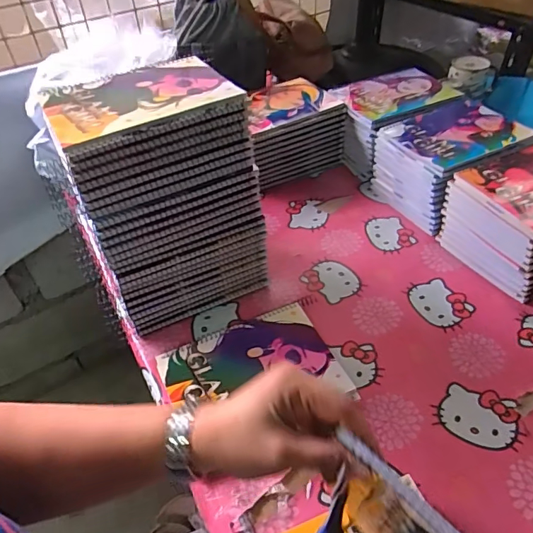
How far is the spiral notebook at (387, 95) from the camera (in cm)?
84.7
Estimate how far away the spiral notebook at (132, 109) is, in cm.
50.7
